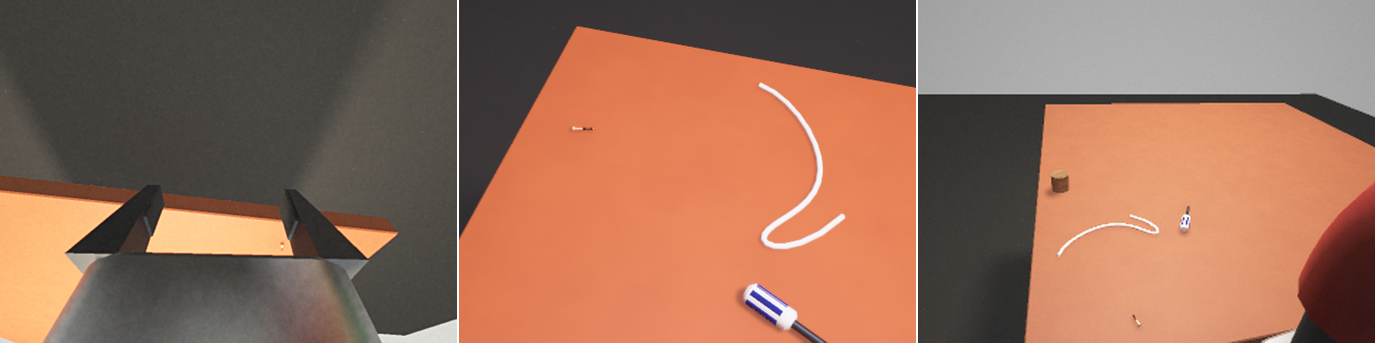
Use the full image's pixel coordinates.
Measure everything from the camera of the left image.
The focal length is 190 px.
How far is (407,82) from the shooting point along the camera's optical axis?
998 mm

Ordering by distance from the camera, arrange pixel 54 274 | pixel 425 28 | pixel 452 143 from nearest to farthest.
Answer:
pixel 54 274 < pixel 425 28 < pixel 452 143

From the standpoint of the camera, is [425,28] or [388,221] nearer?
[388,221]

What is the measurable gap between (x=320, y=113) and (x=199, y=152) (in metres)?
0.81

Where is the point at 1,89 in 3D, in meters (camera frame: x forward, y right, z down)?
(1.084, -1.318, -0.476)

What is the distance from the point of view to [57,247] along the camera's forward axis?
0.33 m

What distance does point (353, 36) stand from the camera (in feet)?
2.89

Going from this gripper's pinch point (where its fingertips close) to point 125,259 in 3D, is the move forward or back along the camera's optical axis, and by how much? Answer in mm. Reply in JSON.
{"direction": "back", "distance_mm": 65}

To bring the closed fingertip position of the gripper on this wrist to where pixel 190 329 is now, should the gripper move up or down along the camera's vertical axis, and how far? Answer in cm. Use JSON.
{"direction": "down", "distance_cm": 2.0}

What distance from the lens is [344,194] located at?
4.998ft

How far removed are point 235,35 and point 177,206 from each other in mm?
950

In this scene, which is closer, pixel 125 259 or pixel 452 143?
pixel 125 259

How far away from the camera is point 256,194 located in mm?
1553

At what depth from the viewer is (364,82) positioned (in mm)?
1004

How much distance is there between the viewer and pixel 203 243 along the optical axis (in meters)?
0.30

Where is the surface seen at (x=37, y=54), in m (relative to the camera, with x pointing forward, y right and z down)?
(0.968, -0.992, -0.606)

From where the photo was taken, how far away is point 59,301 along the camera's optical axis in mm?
508

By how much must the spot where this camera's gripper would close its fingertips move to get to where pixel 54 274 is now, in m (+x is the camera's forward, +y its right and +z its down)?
(0.275, -0.368, 0.201)

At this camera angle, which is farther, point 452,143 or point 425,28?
point 452,143

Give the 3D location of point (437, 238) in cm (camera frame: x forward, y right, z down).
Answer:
(185.9, 209.1, 66.4)

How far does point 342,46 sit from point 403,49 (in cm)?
30.1

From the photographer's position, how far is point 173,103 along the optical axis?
3.619 ft

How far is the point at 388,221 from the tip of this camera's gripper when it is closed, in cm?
30.8

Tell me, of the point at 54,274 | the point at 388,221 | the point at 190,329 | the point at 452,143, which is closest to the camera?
the point at 190,329

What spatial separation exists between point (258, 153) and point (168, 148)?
24.61 inches

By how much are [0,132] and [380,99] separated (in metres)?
2.42

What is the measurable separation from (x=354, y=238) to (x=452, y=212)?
2221 millimetres
